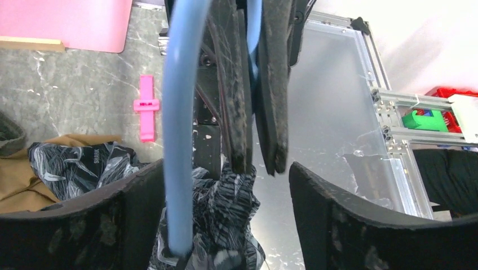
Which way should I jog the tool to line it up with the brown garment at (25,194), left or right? Left
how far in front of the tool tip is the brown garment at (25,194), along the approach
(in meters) Approximately 0.088 m
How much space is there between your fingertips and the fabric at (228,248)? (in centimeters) Approximately 4.8 cm
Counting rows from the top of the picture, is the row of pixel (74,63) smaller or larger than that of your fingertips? Smaller
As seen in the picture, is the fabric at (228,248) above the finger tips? No
